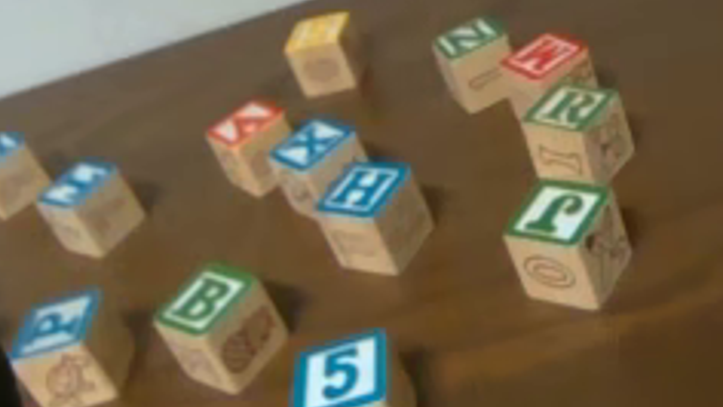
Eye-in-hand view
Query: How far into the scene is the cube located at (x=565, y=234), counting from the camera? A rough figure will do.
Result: roughly 32 cm
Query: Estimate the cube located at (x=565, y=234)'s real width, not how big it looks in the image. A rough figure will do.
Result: roughly 4 cm
